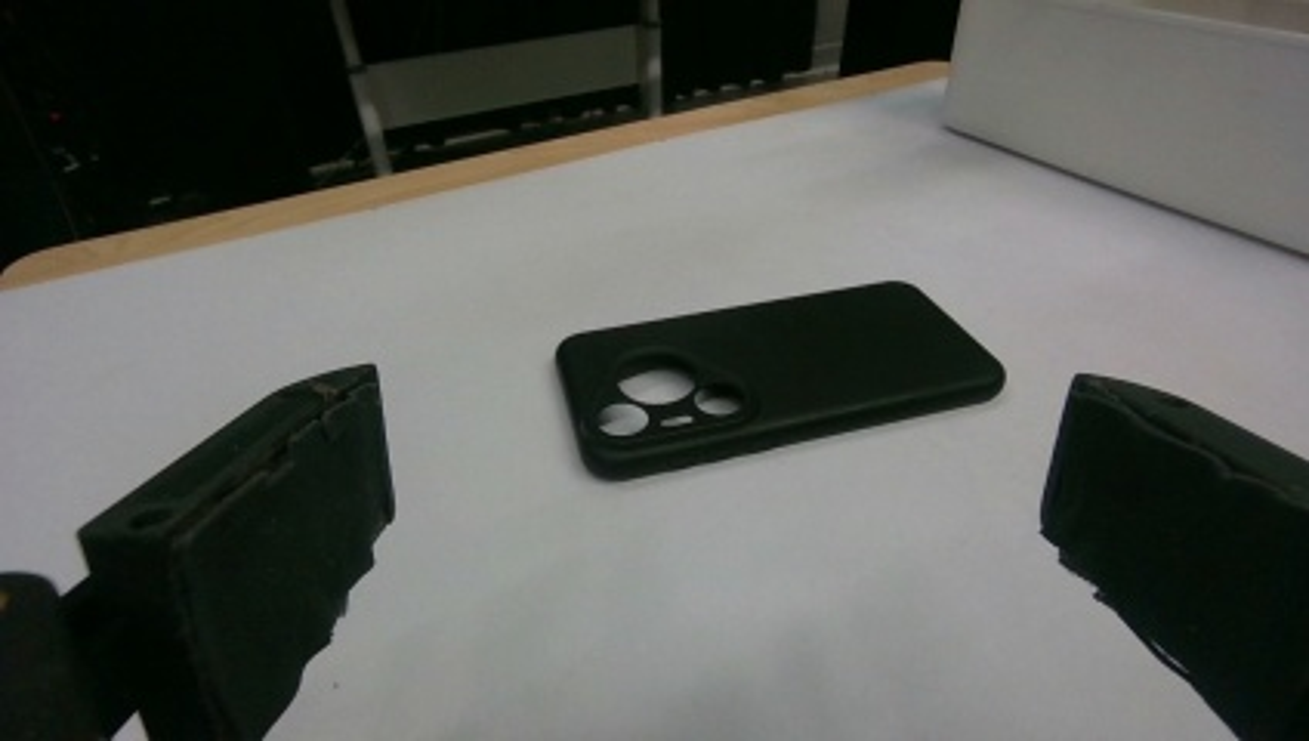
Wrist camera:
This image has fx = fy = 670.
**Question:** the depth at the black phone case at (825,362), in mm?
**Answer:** 258

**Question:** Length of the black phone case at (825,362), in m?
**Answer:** 0.161

